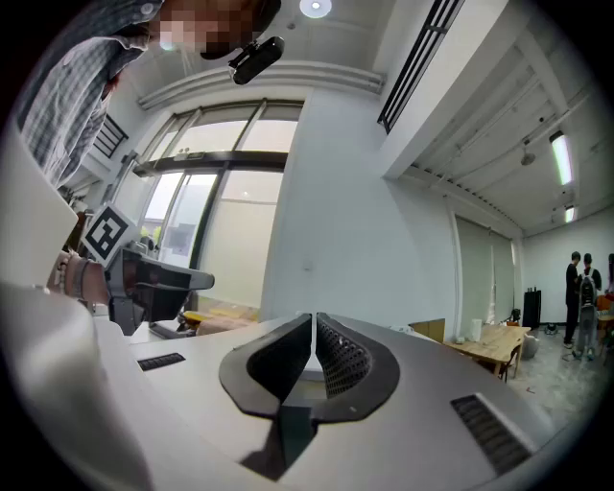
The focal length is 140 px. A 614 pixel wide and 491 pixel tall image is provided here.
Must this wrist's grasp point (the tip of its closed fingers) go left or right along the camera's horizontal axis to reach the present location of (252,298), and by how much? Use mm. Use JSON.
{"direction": "left", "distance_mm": 639}

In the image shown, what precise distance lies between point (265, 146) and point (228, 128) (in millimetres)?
987

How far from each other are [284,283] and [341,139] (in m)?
1.92

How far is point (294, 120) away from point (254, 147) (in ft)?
3.10

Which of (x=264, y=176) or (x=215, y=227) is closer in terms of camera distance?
(x=215, y=227)

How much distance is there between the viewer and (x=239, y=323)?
92.6 cm

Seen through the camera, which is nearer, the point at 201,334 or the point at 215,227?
the point at 201,334

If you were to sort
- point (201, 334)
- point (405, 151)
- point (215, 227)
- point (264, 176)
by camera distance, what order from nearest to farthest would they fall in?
point (201, 334) < point (405, 151) < point (215, 227) < point (264, 176)

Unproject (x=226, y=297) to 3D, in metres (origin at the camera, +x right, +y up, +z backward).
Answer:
(-0.965, -0.614, -1.457)

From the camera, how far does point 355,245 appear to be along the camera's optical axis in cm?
134.9

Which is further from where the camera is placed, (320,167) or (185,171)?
(185,171)

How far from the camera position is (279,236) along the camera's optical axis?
51.58 inches

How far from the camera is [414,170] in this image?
5.044 ft

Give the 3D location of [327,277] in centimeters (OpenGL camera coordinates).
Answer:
(14.1, -30.0, -126.3)

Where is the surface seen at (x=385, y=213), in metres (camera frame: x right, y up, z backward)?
(0.796, 0.331, -1.461)

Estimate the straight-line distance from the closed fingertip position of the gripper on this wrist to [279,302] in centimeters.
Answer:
119.7

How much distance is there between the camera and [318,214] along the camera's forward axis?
1.40 m

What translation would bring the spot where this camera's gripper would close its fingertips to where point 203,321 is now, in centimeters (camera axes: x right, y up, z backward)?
(-74.0, -48.7, -68.9)

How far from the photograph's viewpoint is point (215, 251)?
157.6cm

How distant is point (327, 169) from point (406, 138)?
0.89m

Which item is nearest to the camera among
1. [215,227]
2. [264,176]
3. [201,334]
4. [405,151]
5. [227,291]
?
[201,334]

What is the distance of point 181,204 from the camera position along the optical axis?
65.33 inches

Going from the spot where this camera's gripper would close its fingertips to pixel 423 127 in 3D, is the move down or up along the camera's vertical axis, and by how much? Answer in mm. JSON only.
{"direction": "up", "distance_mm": 1053}

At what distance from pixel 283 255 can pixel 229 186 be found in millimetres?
1382

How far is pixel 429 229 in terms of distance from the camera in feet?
4.83

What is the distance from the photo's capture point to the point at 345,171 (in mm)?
1554

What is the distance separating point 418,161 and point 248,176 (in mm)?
2302
